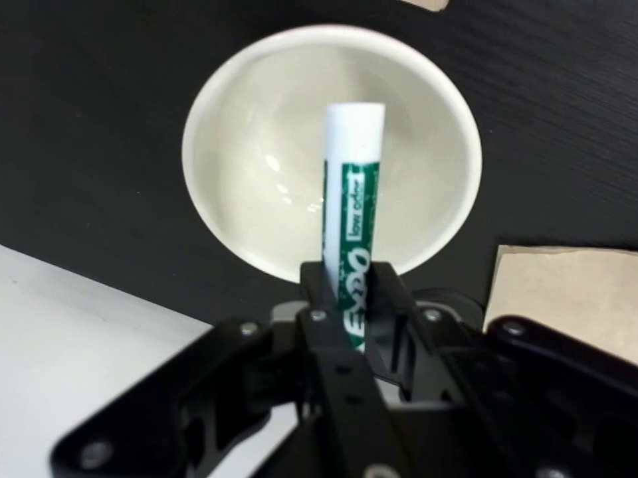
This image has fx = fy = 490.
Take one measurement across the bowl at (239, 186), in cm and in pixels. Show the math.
True size: about 12.2 cm
Edge pixels: (182, 164), (480, 139)
Apparent size = sqrt((480 - 182)^2 + (164 - 139)^2) = 299 px
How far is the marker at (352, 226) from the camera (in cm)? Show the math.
True size: about 1.6 cm
Edge pixels: (323, 225), (374, 227)
Apparent size = sqrt((374 - 323)^2 + (227 - 225)^2) = 51 px
Distance = focal length * true size / apparent size = 490 * 1.6 / 51 = 15.4 cm
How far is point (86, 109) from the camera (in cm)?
28.2
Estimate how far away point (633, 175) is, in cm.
24.9
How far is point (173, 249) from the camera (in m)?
0.336
